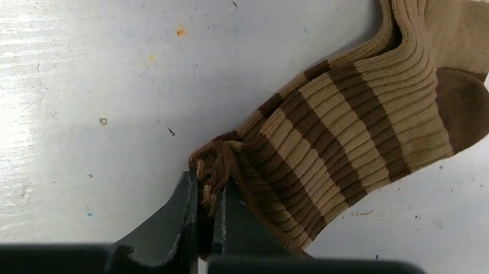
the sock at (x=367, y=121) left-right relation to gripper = right
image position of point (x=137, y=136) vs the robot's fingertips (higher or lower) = higher
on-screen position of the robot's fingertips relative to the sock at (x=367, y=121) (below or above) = below
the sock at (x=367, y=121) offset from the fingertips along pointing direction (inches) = 1.1
